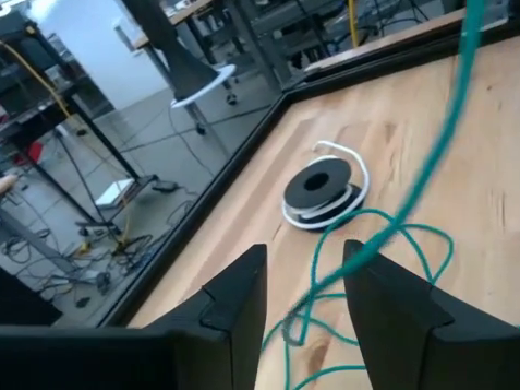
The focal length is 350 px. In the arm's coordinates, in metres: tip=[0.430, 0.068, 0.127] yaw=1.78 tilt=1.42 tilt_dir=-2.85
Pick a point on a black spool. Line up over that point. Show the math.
Black spool: at (316, 187)
Spot straight below the gripper: below the image
Offset right in the image ≈ -0.018 m
Offset up in the image ≈ 0.215 m
Image right, in the arm's axes = (cos(yaw), sin(yaw)) = (cos(1.78), sin(1.78)) = (-0.208, 0.978)
Image up, in the arm's axes = (-sin(yaw), cos(yaw)) = (-0.978, -0.208)
Move = offset right × image right + offset up × image up = -0.018 × (-0.208, 0.978) + 0.215 × (-0.978, -0.208) = (-0.207, -0.062) m
New position = tip + move = (0.430, 0.068) + (-0.207, -0.062) = (0.223, 0.006) m
Distance to move = √((-0.207)² + (-0.062)²) = 0.216 m
Already lined up (within 0.02 m)? 0.216 ≥ 0.02, so no
